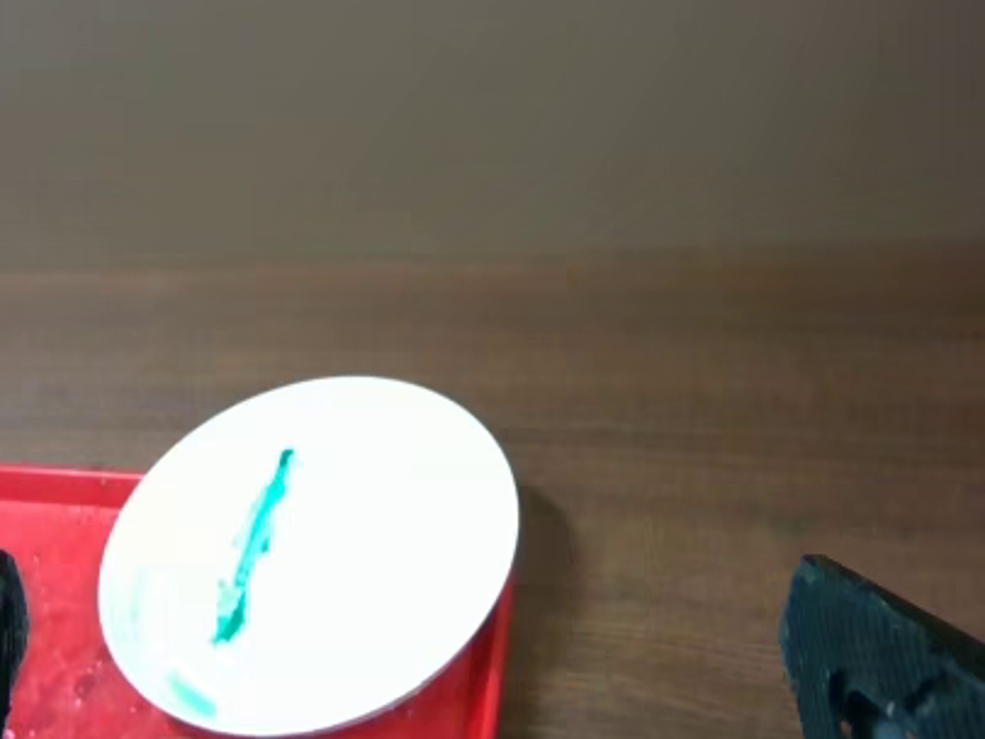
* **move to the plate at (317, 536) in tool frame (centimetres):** 4.1 left / 17.7 down / 21.2 forward
